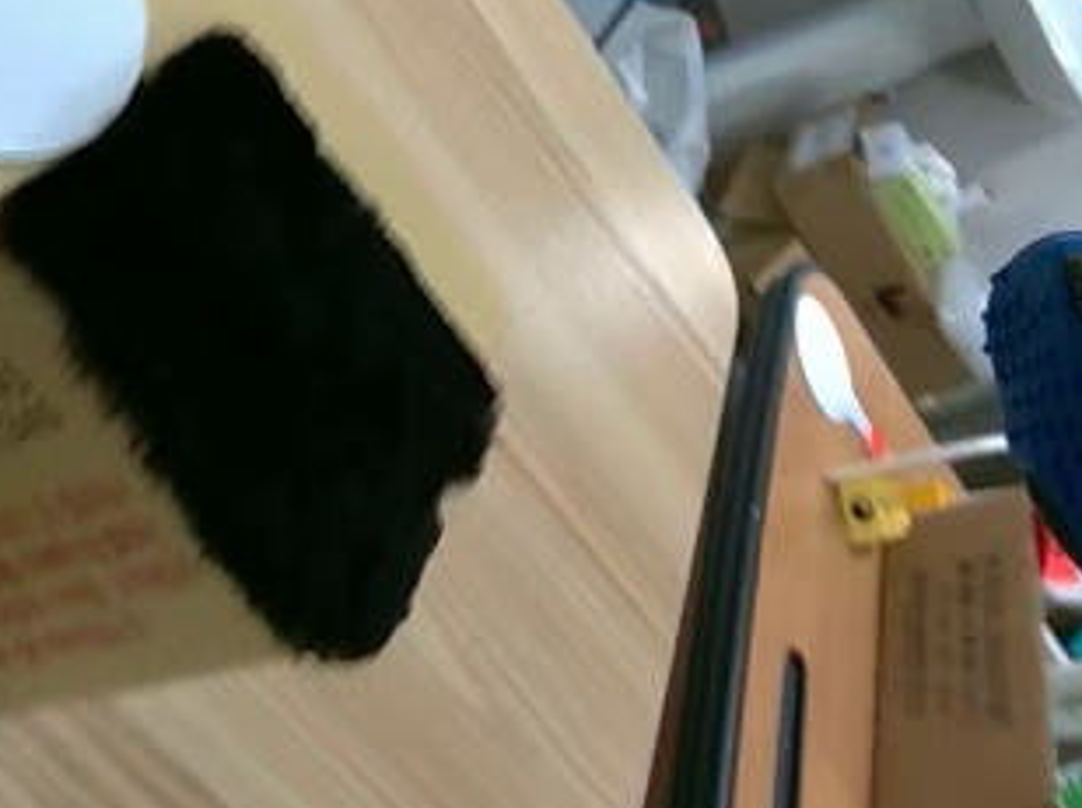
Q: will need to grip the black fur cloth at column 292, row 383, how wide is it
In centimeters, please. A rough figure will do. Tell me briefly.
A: The black fur cloth at column 292, row 383 has a width of 9 cm.
